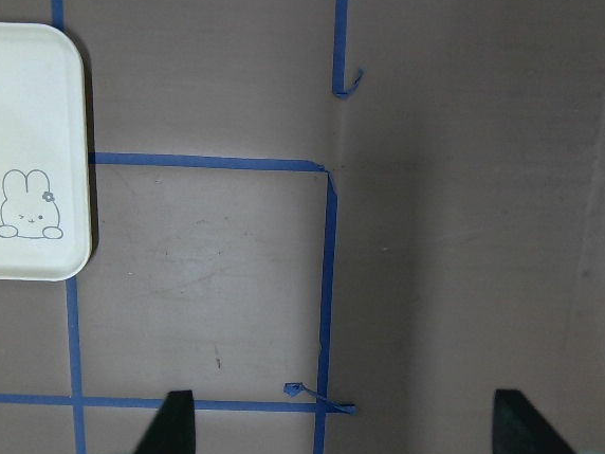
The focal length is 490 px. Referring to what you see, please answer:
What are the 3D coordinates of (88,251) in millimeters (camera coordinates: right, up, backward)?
(-195, -22, -451)

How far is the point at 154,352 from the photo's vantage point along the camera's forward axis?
479 mm

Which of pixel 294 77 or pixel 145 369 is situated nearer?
pixel 294 77

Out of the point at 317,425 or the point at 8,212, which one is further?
the point at 317,425

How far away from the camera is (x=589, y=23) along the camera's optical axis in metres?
0.42

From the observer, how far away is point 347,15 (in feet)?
1.36

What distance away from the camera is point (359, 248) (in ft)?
1.50

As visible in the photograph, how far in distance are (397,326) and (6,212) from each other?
14.83 inches

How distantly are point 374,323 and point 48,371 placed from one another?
322mm

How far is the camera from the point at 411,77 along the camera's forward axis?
16.76 inches

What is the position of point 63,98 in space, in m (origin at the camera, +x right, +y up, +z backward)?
(-0.207, 0.111, -0.428)

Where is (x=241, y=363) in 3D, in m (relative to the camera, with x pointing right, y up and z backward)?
(-0.059, -0.133, -0.481)

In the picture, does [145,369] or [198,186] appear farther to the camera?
[145,369]

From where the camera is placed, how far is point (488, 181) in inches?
17.50

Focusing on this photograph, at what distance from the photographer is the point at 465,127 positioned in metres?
0.43

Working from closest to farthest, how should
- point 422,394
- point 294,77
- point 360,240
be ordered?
1. point 294,77
2. point 360,240
3. point 422,394

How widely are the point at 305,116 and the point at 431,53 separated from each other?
0.12 meters

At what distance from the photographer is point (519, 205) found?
449 mm

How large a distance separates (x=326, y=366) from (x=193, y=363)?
0.13 m

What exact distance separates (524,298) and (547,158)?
0.441ft

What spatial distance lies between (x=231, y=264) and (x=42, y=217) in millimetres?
175

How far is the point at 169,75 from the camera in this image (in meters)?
0.43

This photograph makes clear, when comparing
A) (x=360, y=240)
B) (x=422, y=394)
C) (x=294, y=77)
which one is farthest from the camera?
(x=422, y=394)
